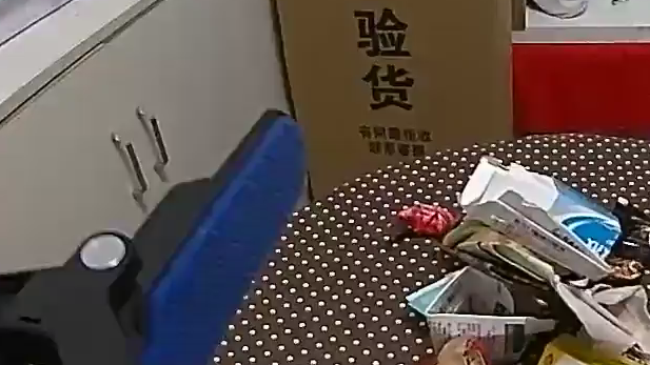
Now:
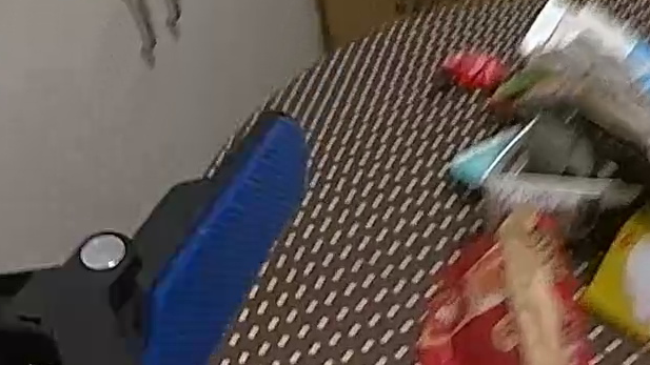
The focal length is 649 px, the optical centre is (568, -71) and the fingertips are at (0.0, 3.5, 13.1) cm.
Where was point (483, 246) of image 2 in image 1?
out of view
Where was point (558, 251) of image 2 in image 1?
out of view
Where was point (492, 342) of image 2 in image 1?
out of view
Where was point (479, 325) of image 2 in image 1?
out of view
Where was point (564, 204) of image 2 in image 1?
[493, 332]
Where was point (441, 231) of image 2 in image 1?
[402, 354]
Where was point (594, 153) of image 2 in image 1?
[514, 292]
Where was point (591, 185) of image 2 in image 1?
[513, 318]
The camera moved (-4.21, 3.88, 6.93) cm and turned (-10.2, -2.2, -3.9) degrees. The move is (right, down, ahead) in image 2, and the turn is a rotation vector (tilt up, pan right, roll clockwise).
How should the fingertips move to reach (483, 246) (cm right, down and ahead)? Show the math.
In image 1: out of view, so can't triangulate
Depth by eye ~ 28.3 cm
Right of the camera ~ -4.1 cm
Down from the camera ~ 15.3 cm
From the fingertips = (right, down, depth) - fingertips = (-4.1, 15.3, 28.3) - (0.0, 3.5, 13.1) = (-4.1, 11.8, 15.2) cm
Between the fingers? no
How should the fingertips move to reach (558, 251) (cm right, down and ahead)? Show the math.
In image 1: out of view, so can't triangulate
Depth by eye ~ 26.4 cm
Right of the camera ~ -0.4 cm
Down from the camera ~ 14.4 cm
From the fingertips = (right, down, depth) - fingertips = (-0.4, 14.4, 26.4) - (0.0, 3.5, 13.1) = (-0.4, 10.9, 13.3) cm
Between the fingers? no
